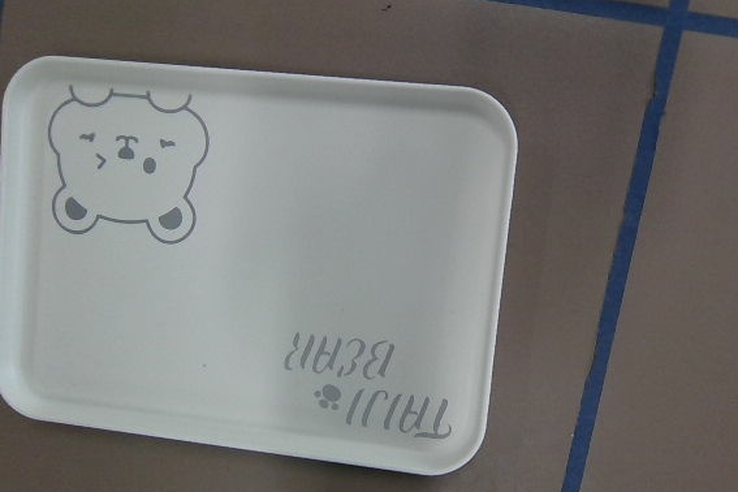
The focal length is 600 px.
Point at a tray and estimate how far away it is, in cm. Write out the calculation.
Location: (253, 259)
Endpoints: (224, 445), (265, 74)
Size in the image = sqrt((265 - 224)^2 + (445 - 74)^2) = 373 px
Real size: about 22.4 cm
Depth = focal length * real size / size in the image = 600 * 22.4 / 373 = 36.0 cm
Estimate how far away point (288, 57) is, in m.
0.352
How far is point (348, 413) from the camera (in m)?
0.364
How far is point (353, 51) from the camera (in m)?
0.348
